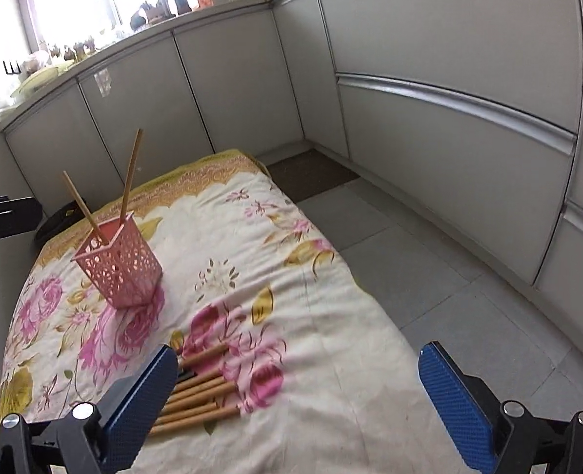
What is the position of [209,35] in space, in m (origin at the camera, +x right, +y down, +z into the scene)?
(-0.318, -0.789, 0.948)

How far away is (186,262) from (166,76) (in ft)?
3.039

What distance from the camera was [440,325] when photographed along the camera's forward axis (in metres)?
0.563

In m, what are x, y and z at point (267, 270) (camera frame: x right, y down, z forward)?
(-0.029, 0.038, 0.350)

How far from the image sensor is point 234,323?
29.7cm

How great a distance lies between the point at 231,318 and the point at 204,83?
41.59 inches

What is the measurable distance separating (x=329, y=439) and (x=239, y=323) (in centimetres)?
15.2

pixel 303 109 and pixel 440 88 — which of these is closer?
pixel 440 88

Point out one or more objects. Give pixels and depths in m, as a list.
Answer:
- pink perforated plastic holder (124, 264): 0.321 m
- floral cloth (304, 430): 0.193 m

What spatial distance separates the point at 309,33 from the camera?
2.785ft

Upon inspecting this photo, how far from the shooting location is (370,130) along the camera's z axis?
2.718 feet

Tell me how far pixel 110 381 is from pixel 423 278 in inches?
26.24

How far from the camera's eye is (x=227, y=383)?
0.239m

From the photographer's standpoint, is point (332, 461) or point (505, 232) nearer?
point (332, 461)

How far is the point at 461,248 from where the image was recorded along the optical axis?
71.6cm

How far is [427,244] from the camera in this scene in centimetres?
75.9

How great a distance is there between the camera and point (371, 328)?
0.252 metres

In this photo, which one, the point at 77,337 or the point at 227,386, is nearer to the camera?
the point at 227,386
